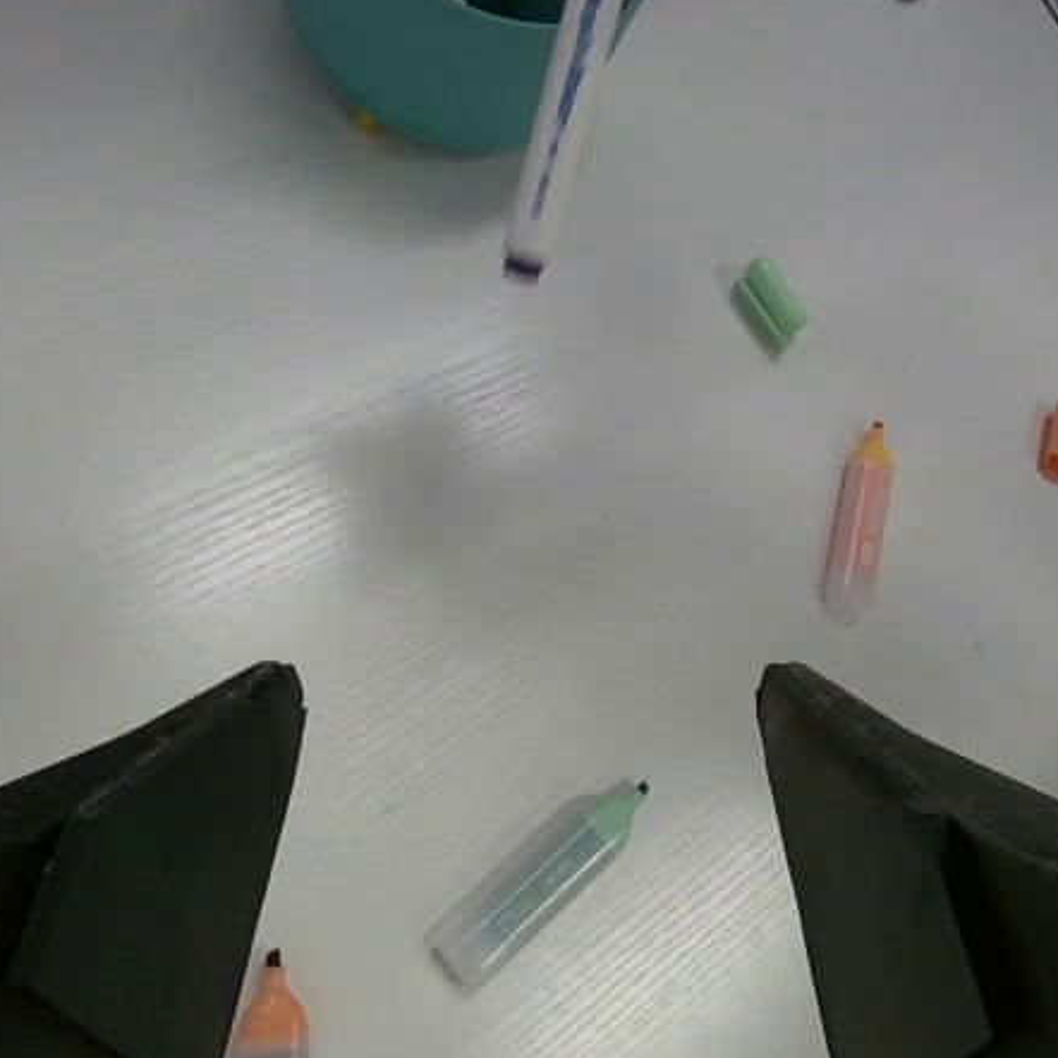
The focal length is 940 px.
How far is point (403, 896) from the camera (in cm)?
33.9
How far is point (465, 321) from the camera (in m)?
0.41
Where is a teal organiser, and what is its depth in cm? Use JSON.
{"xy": [420, 82], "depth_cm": 36.7}
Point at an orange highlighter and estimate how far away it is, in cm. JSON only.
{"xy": [858, 518], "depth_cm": 44.9}
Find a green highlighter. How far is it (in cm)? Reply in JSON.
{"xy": [539, 884], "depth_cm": 35.5}
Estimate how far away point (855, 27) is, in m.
0.55
